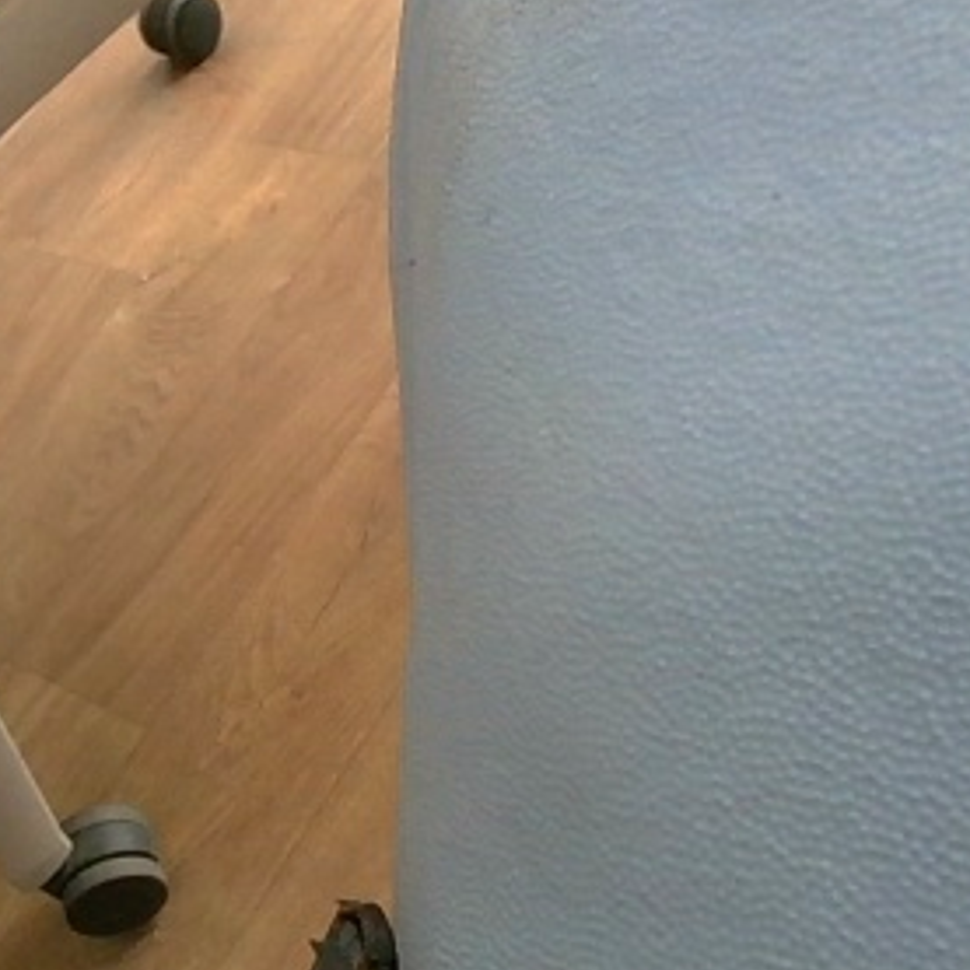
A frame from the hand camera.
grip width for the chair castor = 2.3 inches
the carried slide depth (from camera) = 2.4 inches
